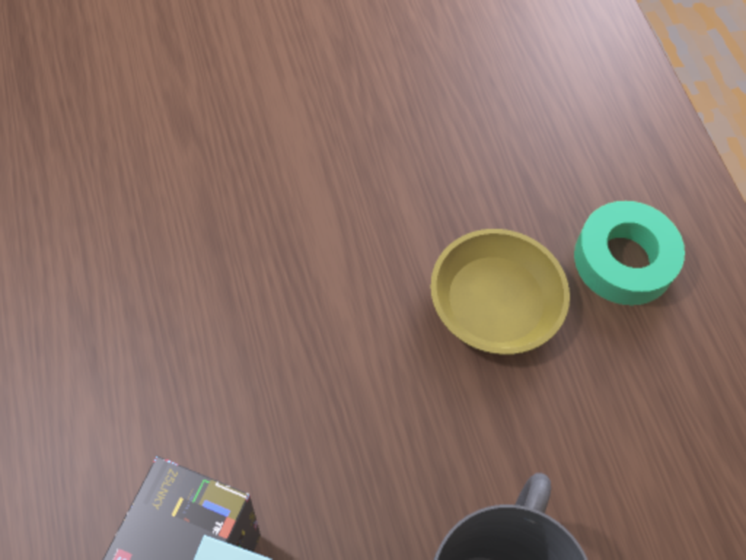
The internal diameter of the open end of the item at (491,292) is 0.075 m.
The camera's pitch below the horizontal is 63 degrees.
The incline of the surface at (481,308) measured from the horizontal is 0 degrees.
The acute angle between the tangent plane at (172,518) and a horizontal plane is 0 degrees.
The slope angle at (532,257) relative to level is 54 degrees.
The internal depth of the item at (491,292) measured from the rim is 0.013 m.
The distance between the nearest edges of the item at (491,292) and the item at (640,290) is 0.016 m.
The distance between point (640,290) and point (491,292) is 0.087 m.
